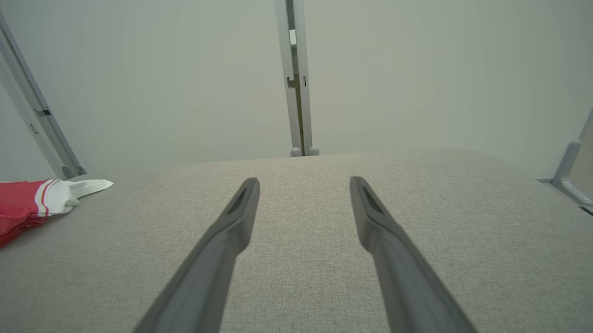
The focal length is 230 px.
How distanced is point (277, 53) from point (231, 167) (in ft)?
1.520

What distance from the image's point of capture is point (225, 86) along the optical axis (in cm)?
81.6

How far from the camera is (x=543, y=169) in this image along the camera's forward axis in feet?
2.800

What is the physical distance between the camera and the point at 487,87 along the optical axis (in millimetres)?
744

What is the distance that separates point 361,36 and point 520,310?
2.448 feet

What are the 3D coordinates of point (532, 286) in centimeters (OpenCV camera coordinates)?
(22.9, 11.7, 21.0)

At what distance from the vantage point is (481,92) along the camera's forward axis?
753 millimetres

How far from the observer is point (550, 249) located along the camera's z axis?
0.796 feet

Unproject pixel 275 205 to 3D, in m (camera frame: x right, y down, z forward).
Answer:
(-0.032, 0.061, 0.353)

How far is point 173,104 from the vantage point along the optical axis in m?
0.855

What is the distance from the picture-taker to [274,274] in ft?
0.821

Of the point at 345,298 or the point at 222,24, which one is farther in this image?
the point at 222,24

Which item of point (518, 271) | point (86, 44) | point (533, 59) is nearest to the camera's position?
point (518, 271)

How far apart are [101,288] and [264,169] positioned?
12.03 inches

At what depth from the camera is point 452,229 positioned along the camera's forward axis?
282mm

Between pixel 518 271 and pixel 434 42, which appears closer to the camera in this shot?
pixel 518 271

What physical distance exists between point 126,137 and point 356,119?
0.924 metres

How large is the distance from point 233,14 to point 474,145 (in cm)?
95.7

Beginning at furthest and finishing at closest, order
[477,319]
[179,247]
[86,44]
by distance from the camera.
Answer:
1. [86,44]
2. [179,247]
3. [477,319]

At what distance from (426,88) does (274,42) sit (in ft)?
1.738

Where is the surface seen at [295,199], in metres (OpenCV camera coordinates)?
(-0.001, 0.053, 0.362)

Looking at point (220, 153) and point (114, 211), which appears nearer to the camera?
point (114, 211)

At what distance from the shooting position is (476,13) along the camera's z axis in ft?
2.151
